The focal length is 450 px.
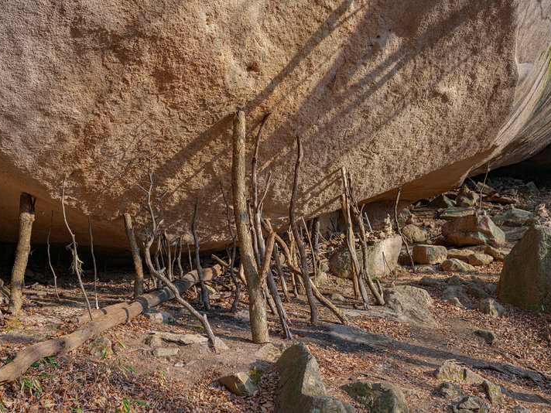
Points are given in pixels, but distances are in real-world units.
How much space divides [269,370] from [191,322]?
4.67 feet

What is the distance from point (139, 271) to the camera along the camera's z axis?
538 cm

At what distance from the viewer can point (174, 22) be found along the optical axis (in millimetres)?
3849

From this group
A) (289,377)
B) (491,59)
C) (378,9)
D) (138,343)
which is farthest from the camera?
(491,59)

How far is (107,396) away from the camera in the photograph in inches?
119

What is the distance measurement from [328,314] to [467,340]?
1.61 metres

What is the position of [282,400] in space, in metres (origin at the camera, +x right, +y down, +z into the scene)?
(0.05, 1.36, 3.15)

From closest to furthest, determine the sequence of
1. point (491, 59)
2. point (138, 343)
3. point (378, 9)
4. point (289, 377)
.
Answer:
point (289, 377)
point (138, 343)
point (378, 9)
point (491, 59)

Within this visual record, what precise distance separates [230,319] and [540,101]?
270 inches

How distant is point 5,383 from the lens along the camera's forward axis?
9.58ft

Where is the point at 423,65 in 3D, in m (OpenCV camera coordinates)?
(1.79, -1.71, 5.44)

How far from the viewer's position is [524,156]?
1155 cm

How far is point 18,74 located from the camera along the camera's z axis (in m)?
3.70

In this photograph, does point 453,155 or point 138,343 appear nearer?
point 138,343

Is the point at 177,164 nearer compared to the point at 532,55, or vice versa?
the point at 177,164

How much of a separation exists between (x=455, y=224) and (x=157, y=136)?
6.75 metres

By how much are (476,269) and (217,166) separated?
512 cm

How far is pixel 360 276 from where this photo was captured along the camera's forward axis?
19.4 feet

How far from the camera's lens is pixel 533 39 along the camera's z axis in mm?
6231

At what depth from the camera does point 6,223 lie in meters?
6.46

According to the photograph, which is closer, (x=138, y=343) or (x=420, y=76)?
(x=138, y=343)

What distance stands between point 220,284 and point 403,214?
216 inches

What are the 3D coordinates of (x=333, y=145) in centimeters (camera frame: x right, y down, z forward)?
(71, -75, 557)
